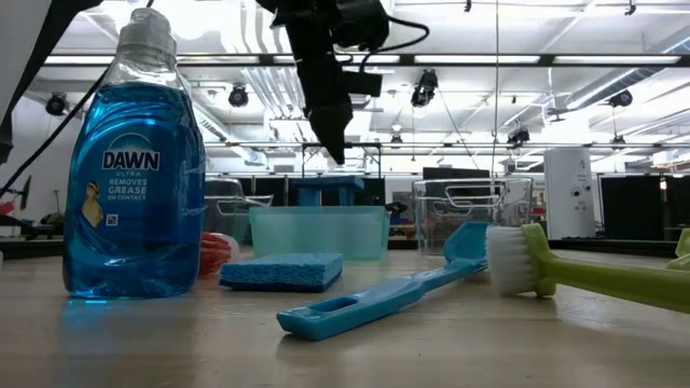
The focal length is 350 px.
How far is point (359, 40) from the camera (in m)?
0.48
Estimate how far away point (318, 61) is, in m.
0.46
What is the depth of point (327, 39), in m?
0.46
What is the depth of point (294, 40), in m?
0.46
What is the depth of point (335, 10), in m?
0.46
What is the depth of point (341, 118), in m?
0.42
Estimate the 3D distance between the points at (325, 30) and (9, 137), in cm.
39.3
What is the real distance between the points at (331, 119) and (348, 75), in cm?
8.9
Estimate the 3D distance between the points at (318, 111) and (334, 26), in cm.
14.1
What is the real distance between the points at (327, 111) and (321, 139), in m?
0.08
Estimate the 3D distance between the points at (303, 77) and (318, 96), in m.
0.03
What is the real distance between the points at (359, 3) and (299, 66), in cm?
11.3
